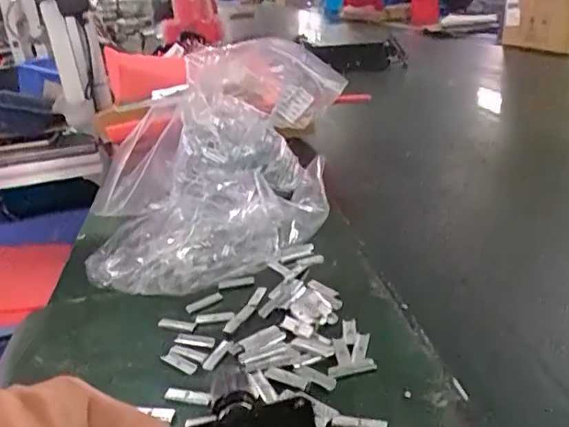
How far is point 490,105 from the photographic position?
3.408 ft

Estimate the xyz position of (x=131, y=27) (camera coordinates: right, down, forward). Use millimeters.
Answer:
(-646, -785, 2317)

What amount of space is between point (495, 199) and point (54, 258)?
0.81 m

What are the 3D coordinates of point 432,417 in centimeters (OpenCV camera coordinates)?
(8.2, 11.3, 30.4)

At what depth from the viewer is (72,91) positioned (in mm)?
864

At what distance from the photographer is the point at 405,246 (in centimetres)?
129.9

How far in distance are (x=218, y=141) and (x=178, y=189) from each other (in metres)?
0.09

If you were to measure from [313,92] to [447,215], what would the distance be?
577 mm

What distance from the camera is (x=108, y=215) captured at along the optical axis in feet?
2.00

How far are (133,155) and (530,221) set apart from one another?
2.588ft

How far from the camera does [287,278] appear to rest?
1.482ft

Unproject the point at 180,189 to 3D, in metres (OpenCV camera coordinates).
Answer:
(-0.110, -0.026, 0.578)

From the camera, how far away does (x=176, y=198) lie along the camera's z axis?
0.59 m

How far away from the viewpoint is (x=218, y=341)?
38.8 cm

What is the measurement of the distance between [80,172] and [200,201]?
453 millimetres

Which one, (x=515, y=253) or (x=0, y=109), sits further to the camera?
(x=515, y=253)

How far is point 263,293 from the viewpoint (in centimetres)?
43.9

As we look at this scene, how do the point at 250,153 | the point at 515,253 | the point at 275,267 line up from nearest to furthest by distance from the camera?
the point at 275,267
the point at 250,153
the point at 515,253

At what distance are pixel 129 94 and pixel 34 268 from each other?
356 millimetres

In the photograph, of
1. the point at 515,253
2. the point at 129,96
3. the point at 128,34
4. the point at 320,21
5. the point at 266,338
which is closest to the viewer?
the point at 266,338

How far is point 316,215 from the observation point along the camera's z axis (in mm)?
490

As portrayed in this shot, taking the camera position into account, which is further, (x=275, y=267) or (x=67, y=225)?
(x=67, y=225)
